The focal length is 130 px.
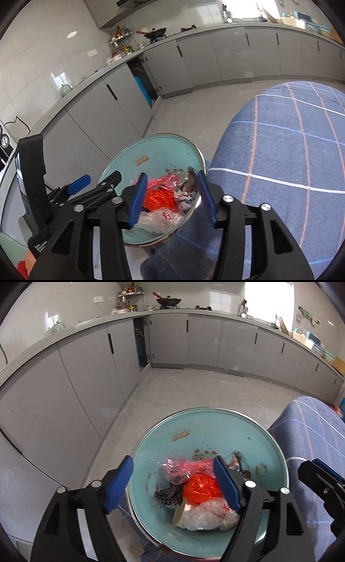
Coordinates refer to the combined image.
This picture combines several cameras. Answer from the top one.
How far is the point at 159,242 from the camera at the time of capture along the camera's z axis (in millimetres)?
130

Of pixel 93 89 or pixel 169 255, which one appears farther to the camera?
pixel 93 89

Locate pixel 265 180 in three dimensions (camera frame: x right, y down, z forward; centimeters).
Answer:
(10.8, 4.5, 12.0)

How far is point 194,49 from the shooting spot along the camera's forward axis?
123.6 centimetres

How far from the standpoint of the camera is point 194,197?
215mm

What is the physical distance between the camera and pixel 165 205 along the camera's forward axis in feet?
0.811

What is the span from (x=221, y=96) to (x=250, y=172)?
1.443 meters

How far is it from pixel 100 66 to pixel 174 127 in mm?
1308

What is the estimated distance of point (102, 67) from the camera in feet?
4.687

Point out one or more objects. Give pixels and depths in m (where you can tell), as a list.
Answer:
- pink bag [165,181]: 0.290 m
- blue checked cloth [291,151]
- plaid cloth [186,193]: 0.225 m
- bin [133,159]: 0.312 m

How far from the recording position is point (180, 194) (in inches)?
8.95

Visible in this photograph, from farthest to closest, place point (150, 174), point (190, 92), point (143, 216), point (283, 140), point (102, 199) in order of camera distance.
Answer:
point (190, 92)
point (150, 174)
point (143, 216)
point (283, 140)
point (102, 199)

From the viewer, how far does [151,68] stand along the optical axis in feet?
4.937

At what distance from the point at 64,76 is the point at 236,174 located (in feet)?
5.242

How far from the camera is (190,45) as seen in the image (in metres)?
1.214

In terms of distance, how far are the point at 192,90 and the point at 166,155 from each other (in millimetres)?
1538

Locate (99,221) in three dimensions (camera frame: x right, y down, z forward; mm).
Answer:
(-42, 47, 59)

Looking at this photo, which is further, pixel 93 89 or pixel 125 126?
pixel 125 126
